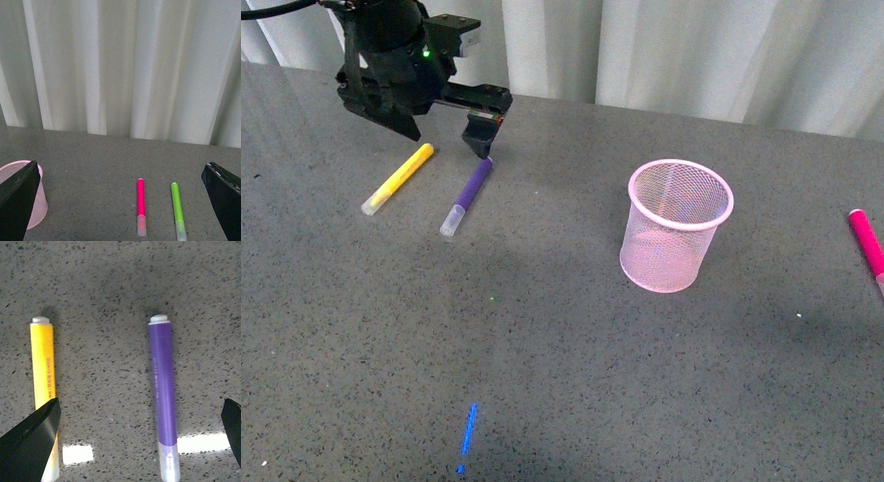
From where the picture was taken, the pink pen @ 141,203 is about 41.1 centimeters away.
The up/down offset of the pink pen @ 141,203 from the tool axis, in the end effector's frame, is 27.9 centimeters down.
Pointing the fingers straight at the green marker @ 177,209 calls for a shift of 14.2 centimeters to the right and 27.5 centimeters down.
In the gripper's forward direction, the gap from the tips to the green marker @ 177,209 measures 18.0 centimeters.
Straight-line range from the fingertips to the cup @ 38,209: 33.4 centimeters.
